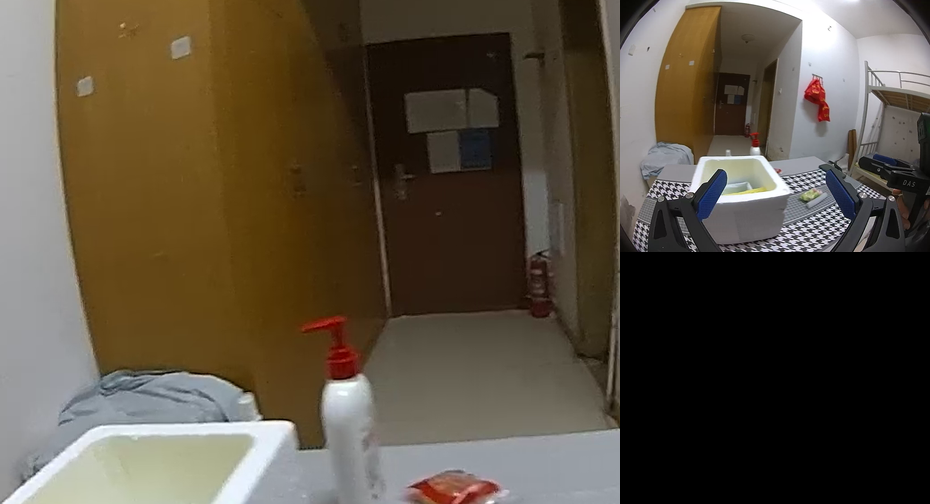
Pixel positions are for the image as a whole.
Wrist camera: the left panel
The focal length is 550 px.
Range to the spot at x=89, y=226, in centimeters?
170.4 cm
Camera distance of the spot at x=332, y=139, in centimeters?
287.9 cm
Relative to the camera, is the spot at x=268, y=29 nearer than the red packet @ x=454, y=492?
No
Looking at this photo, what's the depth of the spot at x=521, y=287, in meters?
3.791 m
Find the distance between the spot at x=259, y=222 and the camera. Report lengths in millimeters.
1811 mm
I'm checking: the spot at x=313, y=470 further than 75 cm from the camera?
No
